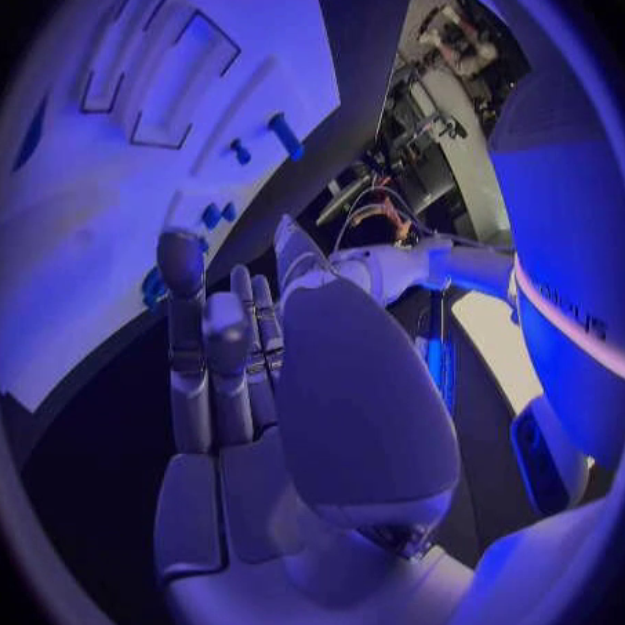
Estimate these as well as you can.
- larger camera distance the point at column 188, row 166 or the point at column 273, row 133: the point at column 273, row 133
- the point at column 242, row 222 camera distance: 352 mm
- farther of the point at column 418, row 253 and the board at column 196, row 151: the point at column 418, row 253
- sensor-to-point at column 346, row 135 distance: 340 mm
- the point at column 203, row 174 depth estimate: 148 mm
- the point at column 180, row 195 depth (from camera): 143 mm
